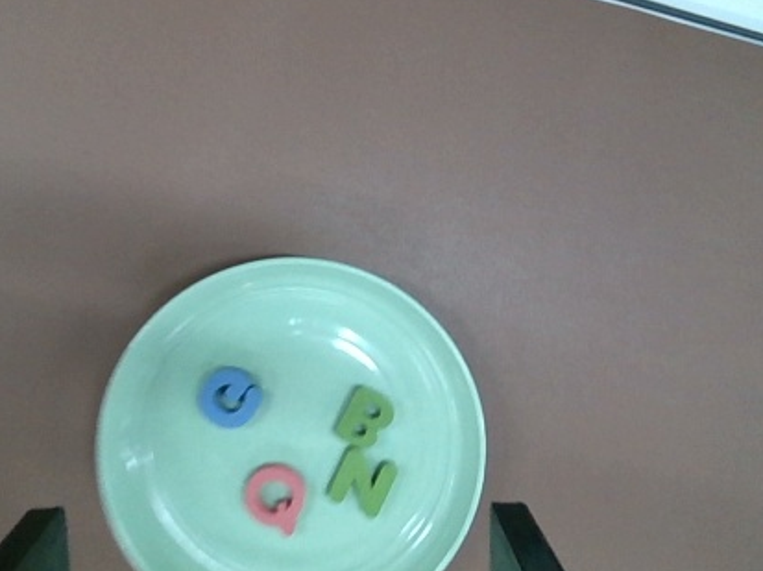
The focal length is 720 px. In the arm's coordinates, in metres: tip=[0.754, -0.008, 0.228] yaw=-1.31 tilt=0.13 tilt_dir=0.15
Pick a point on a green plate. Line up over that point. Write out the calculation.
Green plate: at (340, 350)
Spot straight below the gripper: (296, 372)
Error right in the picture ≈ 0.024 m
Error up in the picture ≈ 0.012 m
Picture right, in the arm's axes = (cos(yaw), sin(yaw)) = (cos(-1.31), sin(-1.31)) = (0.258, -0.966)
Picture up, in the arm's axes = (-sin(yaw), cos(yaw)) = (0.966, 0.258)
Move = error right × picture right + error up × picture up = 0.024 × (0.258, -0.966) + 0.012 × (0.966, 0.258) = (0.018, -0.020) m
New position = tip + move = (0.754, -0.008) + (0.018, -0.020) = (0.772, -0.028) m
Distance to move = √(0.018² + (-0.020)²) = 0.027 m
Already lined up (within 0.02 m)? 0.027 ≥ 0.02, so no
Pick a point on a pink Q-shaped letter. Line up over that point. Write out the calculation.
Pink Q-shaped letter: at (281, 516)
Spot straight below the gripper: (296, 372)
Error right in the picture ≈ -0.010 m
Error up in the picture ≈ -0.076 m
Picture right, in the arm's axes = (cos(yaw), sin(yaw)) = (cos(-1.31), sin(-1.31)) = (0.258, -0.966)
Picture up, in the arm's axes = (-sin(yaw), cos(yaw)) = (0.966, 0.258)
Move = error right × picture right + error up × picture up = -0.010 × (0.258, -0.966) + (-0.076) × (0.966, 0.258) = (-0.076, -0.010) m
New position = tip + move = (0.754, -0.008) + (-0.076, -0.010) = (0.678, -0.018) m
Distance to move = √((-0.076)² + (-0.010)²) = 0.077 m
Already lined up (within 0.02 m)? 0.077 ≥ 0.02, so no
